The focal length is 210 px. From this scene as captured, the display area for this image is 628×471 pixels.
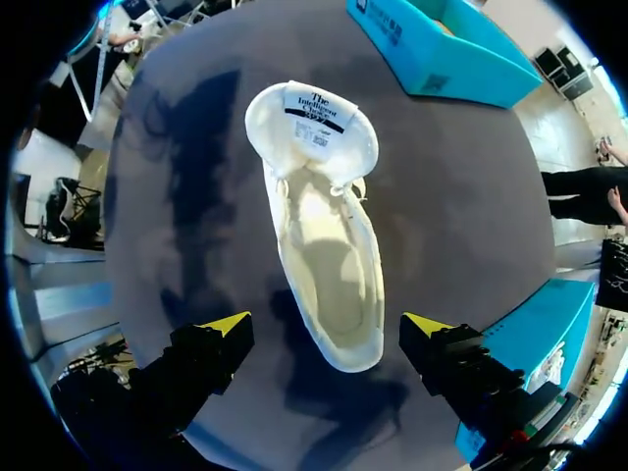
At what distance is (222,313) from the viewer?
242 mm

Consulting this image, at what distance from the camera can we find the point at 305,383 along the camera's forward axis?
9.54 inches

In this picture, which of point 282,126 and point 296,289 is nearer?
point 282,126

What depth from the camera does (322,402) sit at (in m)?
0.24

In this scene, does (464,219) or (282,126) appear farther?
(464,219)

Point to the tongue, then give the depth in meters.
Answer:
(314,112), 0.094 meters

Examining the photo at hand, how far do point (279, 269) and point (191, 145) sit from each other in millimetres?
241

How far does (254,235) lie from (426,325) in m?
0.22

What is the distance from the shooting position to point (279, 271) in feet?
0.81

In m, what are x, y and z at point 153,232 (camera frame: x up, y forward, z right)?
(0.015, 0.243, -0.278)

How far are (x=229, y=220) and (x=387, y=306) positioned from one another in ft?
0.76

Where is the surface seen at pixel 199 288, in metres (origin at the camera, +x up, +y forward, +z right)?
(-0.066, 0.243, -0.178)

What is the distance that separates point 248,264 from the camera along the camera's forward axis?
245 mm

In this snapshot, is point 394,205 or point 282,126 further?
point 394,205

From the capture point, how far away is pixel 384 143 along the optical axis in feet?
0.83

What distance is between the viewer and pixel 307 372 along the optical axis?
24.3 cm

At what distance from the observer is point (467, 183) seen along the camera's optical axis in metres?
0.26

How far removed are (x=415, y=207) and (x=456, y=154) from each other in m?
0.12

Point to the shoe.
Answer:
[329,266]
